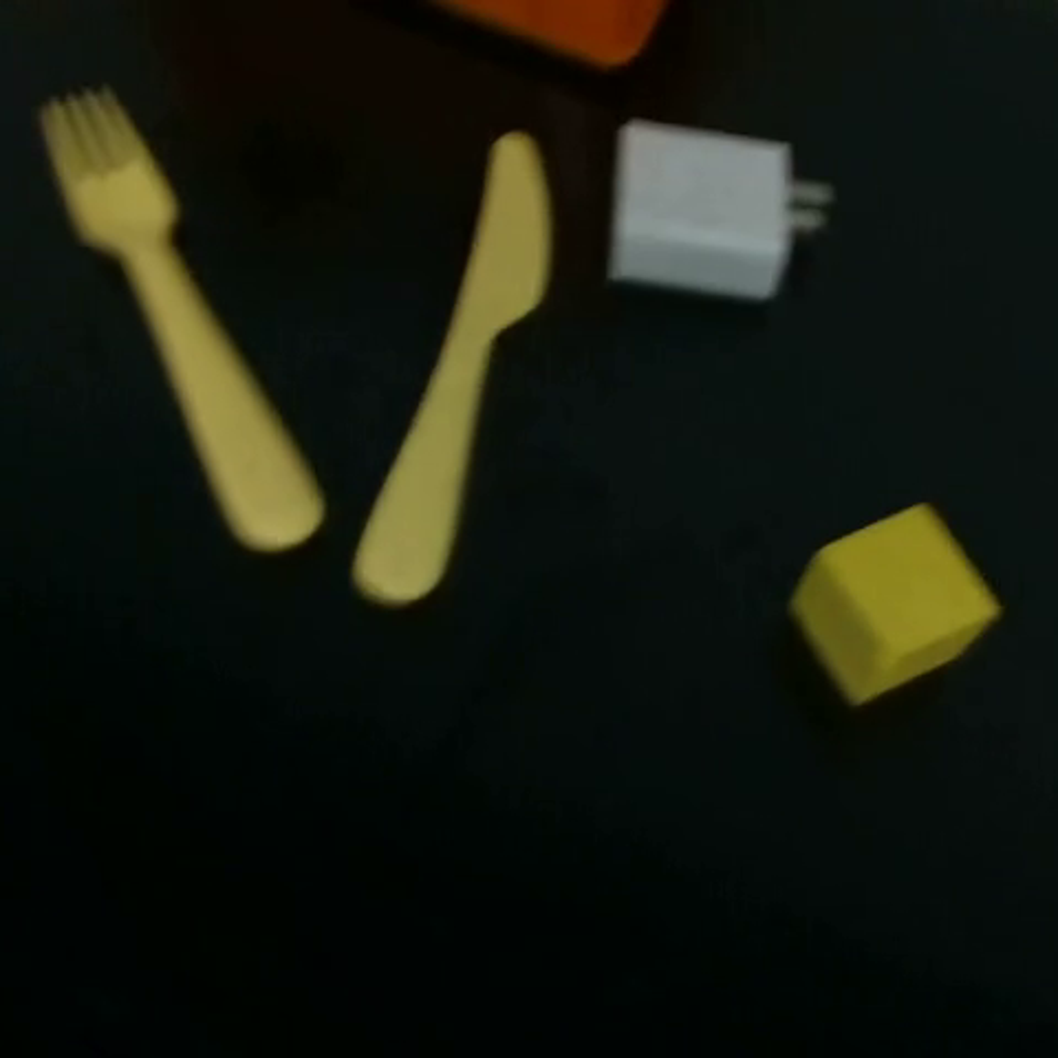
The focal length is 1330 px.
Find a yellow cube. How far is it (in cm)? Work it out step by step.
Position in the image: (889, 605)
Opposite edges: (814, 650), (963, 556)
Apparent size = √((963 - 814)² + (650 - 556)²) = 176 px
Actual size ≈ 4.9 cm
Distance = focal length × actual size / apparent size = 1330 × 4.9 / 176 = 37.0 cm
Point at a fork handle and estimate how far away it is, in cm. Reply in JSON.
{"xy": [256, 472], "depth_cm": 36.5}
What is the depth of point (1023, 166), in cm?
47.9
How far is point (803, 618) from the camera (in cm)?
37.4
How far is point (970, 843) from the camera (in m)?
0.357
